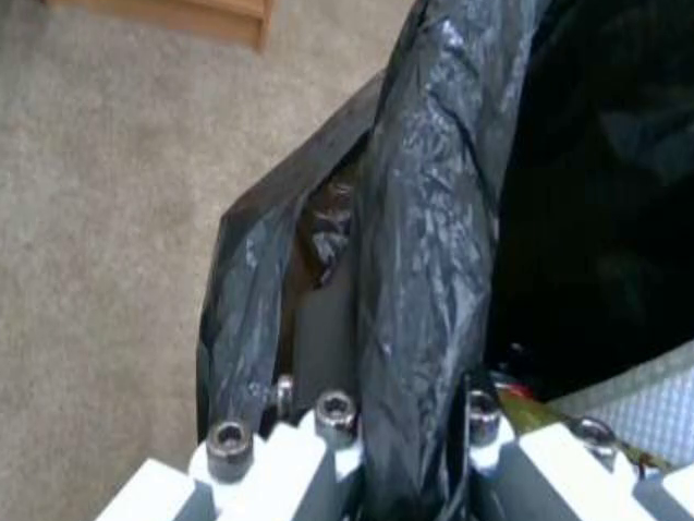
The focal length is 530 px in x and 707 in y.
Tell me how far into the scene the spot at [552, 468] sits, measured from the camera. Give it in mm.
81
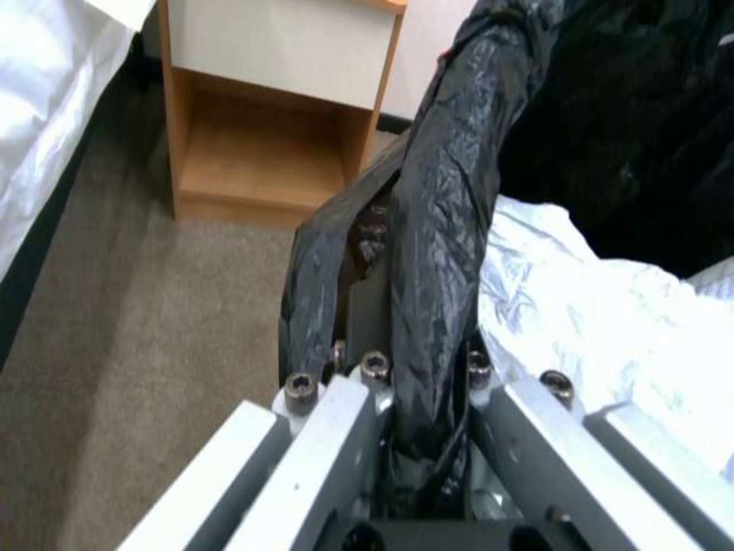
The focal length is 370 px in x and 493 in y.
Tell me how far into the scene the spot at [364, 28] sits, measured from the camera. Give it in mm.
631
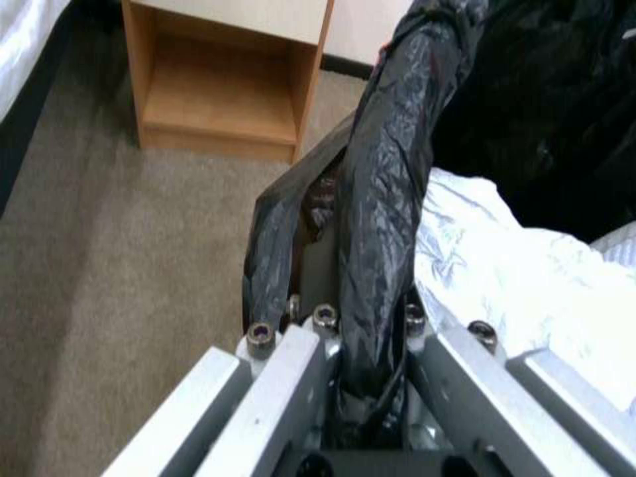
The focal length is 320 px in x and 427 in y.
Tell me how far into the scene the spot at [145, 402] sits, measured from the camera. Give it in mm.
543
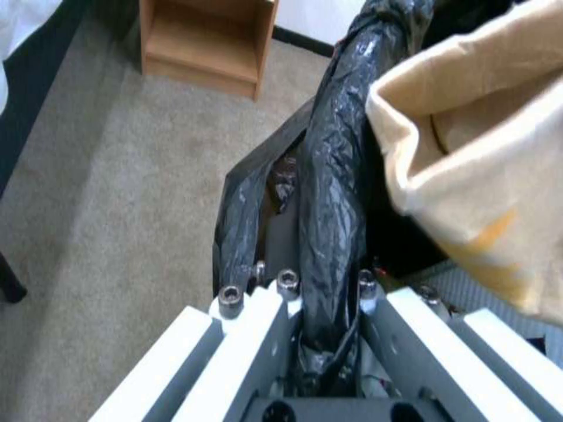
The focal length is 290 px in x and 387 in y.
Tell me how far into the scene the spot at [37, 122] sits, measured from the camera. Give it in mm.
709
